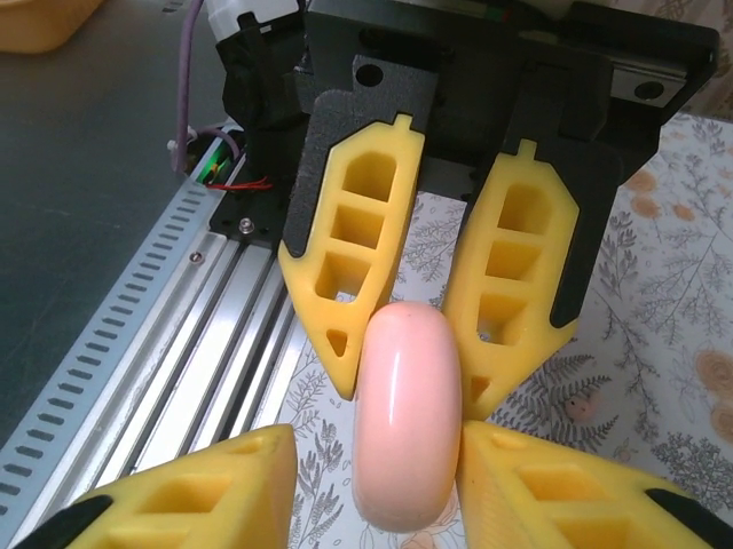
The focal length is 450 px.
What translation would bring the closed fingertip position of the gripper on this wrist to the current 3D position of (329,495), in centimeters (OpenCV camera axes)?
(-2.7, 10.6, 19.0)

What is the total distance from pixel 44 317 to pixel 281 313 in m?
0.182

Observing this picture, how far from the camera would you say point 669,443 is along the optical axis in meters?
0.314

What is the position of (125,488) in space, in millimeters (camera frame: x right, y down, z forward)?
(-36, 32, 66)

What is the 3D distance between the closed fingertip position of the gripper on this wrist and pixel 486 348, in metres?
0.031

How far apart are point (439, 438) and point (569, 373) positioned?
11.85 inches

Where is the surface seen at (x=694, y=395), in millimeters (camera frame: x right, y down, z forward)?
(247, 92, 336)

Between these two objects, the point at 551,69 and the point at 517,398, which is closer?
the point at 551,69

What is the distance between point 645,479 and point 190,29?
1.203 feet

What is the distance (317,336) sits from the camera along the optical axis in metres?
0.100

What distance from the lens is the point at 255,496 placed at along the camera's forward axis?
65 millimetres

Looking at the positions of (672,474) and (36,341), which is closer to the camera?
(672,474)

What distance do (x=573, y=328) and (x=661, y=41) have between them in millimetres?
68

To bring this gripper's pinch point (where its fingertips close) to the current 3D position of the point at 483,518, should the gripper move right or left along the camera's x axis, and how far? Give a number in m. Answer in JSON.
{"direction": "right", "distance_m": 0.018}

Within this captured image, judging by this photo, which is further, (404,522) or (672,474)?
(672,474)

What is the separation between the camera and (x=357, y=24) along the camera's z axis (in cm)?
10.0

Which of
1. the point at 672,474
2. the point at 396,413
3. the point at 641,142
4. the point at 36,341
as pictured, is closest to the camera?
the point at 396,413

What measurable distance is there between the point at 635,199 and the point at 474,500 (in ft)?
1.529

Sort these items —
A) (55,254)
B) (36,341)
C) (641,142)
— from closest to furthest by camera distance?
1. (641,142)
2. (36,341)
3. (55,254)

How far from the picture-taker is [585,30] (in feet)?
0.334

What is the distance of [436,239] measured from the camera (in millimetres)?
407

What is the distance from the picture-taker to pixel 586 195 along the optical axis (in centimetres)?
9.3

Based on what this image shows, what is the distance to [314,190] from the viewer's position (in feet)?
0.324

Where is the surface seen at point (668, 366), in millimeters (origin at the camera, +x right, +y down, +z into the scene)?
(235, 73, 348)

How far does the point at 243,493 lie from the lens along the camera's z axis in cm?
6.4

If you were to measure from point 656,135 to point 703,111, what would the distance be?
2.162 ft

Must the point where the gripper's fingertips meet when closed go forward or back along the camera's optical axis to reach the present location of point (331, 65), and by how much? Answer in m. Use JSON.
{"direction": "forward", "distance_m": 0.020}
